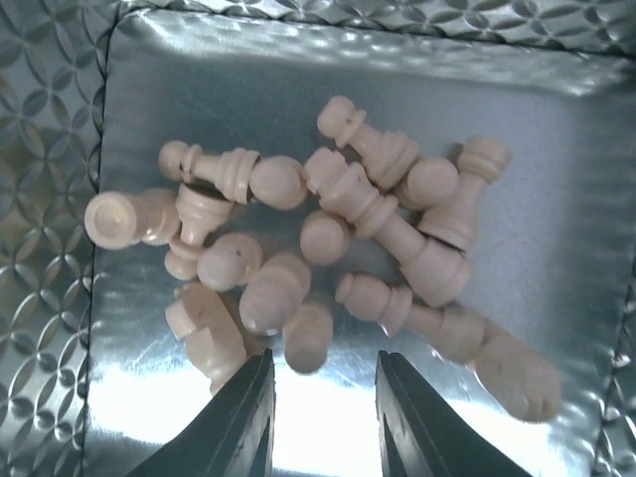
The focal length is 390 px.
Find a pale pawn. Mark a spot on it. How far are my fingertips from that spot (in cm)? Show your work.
Where the fingertips would meet: at (325, 375), depth ≈ 9.6 cm
Pale pawn: at (388, 153), depth ≈ 10.3 cm
Forward = object depth - fingertip depth = 10.3 - 9.6 = 0.7 cm
Right of the fingertips ≈ 1.7 cm
Down from the fingertips ≈ -5.6 cm
Straight-line distance = √(forward² + right² + down²) = √(0.7² + 1.7² + (-5.6)²) = 5.9 cm
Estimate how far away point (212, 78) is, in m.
0.119
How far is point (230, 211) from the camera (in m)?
0.113
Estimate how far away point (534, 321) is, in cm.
12.2
